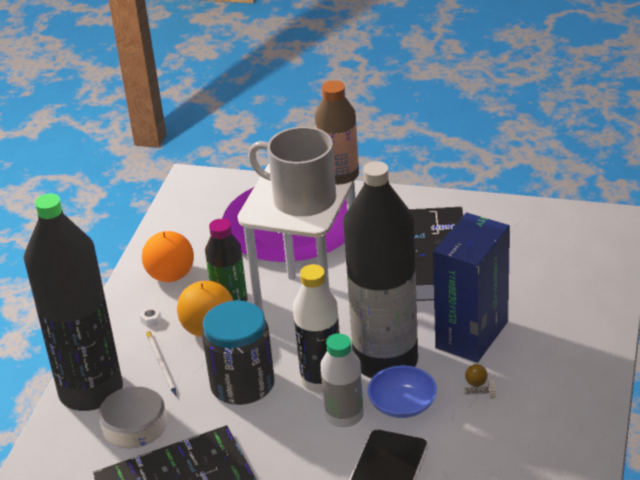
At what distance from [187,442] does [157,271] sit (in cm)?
32.3

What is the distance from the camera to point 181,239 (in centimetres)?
203.1

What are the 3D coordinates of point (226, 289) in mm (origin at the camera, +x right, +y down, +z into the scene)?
(-129, 68, 1950)

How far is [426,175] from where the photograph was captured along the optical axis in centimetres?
340.2

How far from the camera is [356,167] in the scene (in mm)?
1866

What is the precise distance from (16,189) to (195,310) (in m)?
1.680

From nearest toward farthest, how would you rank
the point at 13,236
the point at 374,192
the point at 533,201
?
the point at 374,192 → the point at 533,201 → the point at 13,236

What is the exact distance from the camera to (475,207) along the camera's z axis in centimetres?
215.1

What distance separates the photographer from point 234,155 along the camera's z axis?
11.567 feet

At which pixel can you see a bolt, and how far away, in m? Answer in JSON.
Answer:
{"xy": [484, 390], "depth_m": 1.818}

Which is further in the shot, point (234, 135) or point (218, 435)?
point (234, 135)

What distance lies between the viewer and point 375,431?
1780mm

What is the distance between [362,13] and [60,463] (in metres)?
2.497

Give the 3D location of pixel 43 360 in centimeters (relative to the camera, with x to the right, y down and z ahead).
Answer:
(-58.1, 25.3, 296.6)

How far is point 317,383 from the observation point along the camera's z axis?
6.053ft

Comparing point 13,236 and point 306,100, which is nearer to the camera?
point 13,236

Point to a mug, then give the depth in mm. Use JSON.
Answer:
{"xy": [299, 179], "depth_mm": 1780}

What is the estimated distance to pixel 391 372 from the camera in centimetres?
184.8

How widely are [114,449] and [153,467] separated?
0.072 metres
